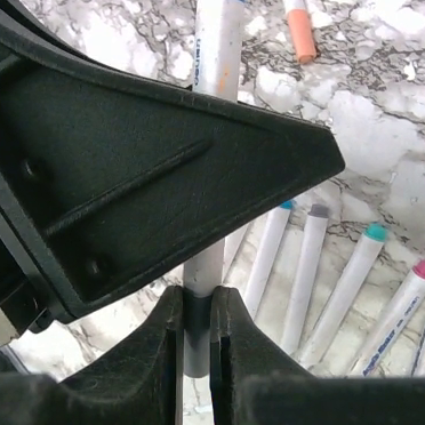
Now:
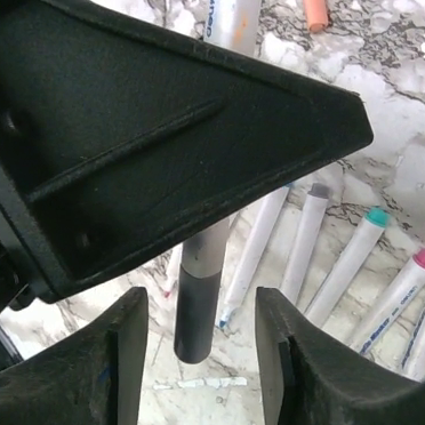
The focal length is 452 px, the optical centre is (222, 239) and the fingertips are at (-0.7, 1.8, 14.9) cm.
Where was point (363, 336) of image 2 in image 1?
[371, 349]
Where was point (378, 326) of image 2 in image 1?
[385, 338]
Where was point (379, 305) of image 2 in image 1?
[384, 318]
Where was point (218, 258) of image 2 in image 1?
[216, 279]
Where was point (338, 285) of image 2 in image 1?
[343, 300]
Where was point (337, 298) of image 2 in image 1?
[343, 314]
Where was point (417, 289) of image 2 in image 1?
[419, 300]
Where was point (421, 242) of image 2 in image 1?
[419, 254]
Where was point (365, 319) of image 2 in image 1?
[371, 332]
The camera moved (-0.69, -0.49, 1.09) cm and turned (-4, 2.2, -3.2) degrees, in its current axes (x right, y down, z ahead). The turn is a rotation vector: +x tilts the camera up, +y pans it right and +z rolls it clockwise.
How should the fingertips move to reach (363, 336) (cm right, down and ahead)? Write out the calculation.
Match in image 1: (371, 349)
Lens distortion: small
Corrected for the turn = (371, 349) rotated by (4, -2.2, 3.2) degrees = (345, 322)
Disparity in x = 345 - 363 = -18 px
Pixels from centre = 345 - 222 = 123 px
Depth = (focal length × move right - pixels from centre × move ahead) / disparity = (452 × (-0.69) - 123 × 1.09) / (-18) = (-311.88 - 134.07) / (-18) = -445.95 / (-18) = 24.8 cm
Right of the camera = (x - centre x) × depth / focal length = (363 - 222) × 24.8 / 452 = 7.7 cm
Down from the camera = (y - centre y) × depth / focal length = (336 - 239) × 24.8 / 452 = 5.3 cm
From the fingertips = (right, down, depth) - fingertips = (7.7, 5.3, 24.8) - (-0.7, 1.8, 14.9) = (8.4, 3.5, 9.9) cm
Would closing now pinch that exact spot? no
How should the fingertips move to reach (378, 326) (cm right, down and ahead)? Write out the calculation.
Match in image 1: (385, 338)
Lens distortion: small
Corrected for the turn = (385, 338) rotated by (4, -2.2, 3.2) degrees = (359, 313)
Disparity in x = 359 - 378 = -19 px
Pixels from centre = 359 - 222 = 137 px
Depth = (focal length × move right - pixels from centre × move ahead) / disparity = (452 × (-0.69) - 137 × 1.09) / (-19) = (-311.88 - 149.33) / (-19) = -461.21 / (-19) = 24.3 cm
Right of the camera = (x - centre x) × depth / focal length = (378 - 222) × 24.3 / 452 = 8.4 cm
Down from the camera = (y - centre y) × depth / focal length = (326 - 239) × 24.3 / 452 = 4.7 cm
From the fingertips = (right, down, depth) - fingertips = (8.4, 4.7, 24.3) - (-0.7, 1.8, 14.9) = (9.1, 2.9, 9.4) cm
Would closing now pinch that exact spot? no
